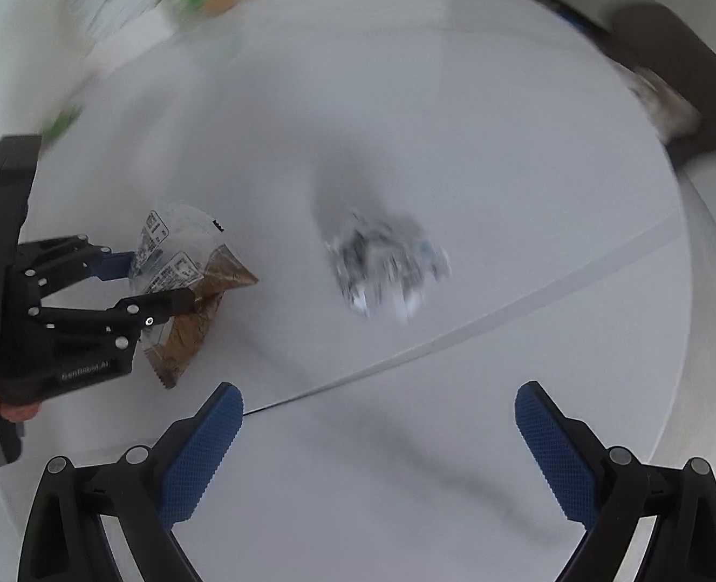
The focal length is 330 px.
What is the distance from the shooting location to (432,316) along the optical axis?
0.20 meters

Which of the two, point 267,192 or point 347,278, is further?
point 267,192

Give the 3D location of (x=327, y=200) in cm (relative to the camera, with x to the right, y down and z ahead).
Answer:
(-2.2, -6.5, 23.4)

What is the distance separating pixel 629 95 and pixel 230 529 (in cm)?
56.6

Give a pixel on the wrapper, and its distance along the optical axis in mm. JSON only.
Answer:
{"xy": [185, 283], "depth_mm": 187}

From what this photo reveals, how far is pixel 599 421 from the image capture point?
0.16 m

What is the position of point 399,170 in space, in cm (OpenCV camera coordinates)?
(3.0, -8.9, 23.5)

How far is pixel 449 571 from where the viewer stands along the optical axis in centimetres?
14.2

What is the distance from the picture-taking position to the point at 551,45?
280mm

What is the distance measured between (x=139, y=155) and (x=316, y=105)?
0.21m

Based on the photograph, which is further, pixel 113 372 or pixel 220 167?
pixel 220 167

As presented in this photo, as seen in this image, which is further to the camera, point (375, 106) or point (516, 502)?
point (375, 106)

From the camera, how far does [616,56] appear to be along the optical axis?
1.039 feet

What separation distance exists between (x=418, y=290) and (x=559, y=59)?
34.5 centimetres

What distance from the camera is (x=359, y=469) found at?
0.565 ft

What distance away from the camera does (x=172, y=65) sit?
0.37m

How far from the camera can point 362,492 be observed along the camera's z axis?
16.7 centimetres

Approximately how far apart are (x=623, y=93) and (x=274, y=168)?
399 mm
